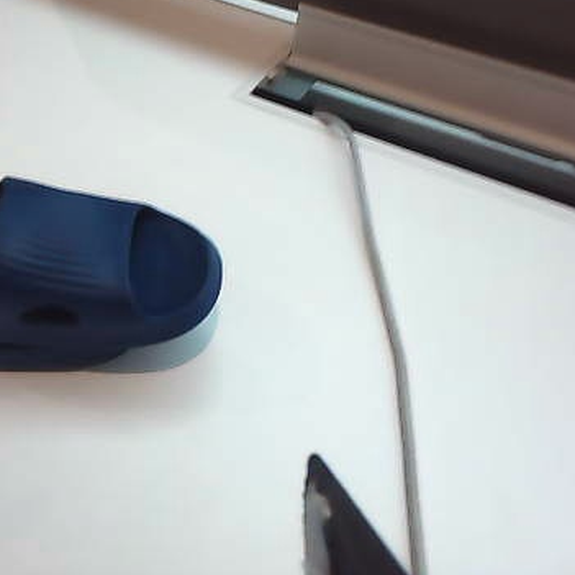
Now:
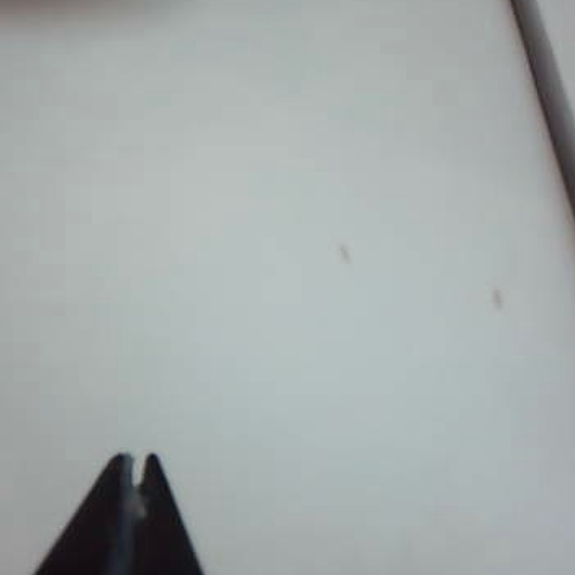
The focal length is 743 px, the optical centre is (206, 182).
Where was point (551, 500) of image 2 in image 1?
out of view
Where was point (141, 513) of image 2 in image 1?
on the gripper
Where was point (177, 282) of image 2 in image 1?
out of view
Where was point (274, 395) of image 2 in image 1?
out of view
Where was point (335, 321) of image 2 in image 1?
out of view
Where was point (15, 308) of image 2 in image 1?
out of view
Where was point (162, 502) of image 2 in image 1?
on the gripper
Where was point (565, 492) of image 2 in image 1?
out of view
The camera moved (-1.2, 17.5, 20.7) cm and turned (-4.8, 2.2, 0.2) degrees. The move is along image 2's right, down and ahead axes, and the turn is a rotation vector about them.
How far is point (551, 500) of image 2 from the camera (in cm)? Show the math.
Match in image 1: out of view, so can't triangulate
Depth by eye ≈ 16.6 cm
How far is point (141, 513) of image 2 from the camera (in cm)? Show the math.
Match in image 1: it moves with the camera, so can't triangulate
Depth by eye ≈ 8.4 cm
